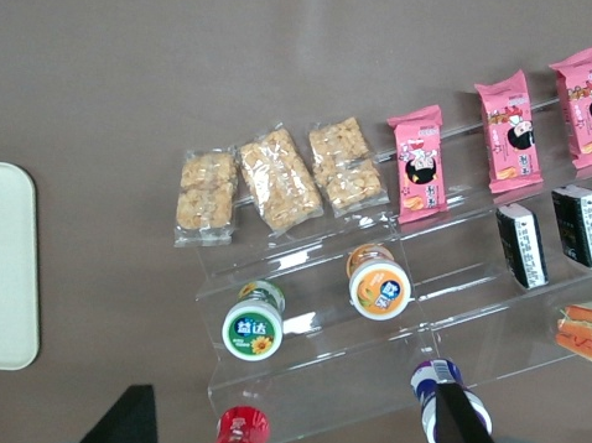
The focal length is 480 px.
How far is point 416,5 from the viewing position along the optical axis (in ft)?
1.787

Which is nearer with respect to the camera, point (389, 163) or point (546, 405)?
point (389, 163)

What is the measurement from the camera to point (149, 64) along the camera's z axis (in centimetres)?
57.2

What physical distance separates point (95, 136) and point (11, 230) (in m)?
0.160

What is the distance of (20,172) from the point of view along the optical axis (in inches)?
23.51

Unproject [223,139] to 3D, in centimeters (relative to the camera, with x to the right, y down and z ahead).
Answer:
(-8.6, -9.9, 58.2)

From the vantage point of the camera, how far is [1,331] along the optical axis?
634 millimetres

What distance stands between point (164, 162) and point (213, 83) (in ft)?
0.369

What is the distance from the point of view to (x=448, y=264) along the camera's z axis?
59.2cm

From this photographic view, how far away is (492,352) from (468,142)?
0.275 meters

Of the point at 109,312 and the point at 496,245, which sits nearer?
the point at 496,245

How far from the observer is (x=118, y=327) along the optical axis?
0.628 meters

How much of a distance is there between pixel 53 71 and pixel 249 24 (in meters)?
0.237

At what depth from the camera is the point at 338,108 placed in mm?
569

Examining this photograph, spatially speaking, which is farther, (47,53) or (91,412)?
(91,412)

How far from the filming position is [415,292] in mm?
599

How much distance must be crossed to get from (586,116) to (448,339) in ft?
1.034

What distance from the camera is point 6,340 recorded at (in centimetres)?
63.5

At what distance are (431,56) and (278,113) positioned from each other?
0.635ft

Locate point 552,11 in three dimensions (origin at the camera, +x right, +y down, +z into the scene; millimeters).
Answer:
(301, -247, 537)

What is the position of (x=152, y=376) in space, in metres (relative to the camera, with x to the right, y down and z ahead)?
(-0.187, 0.204, 0.637)
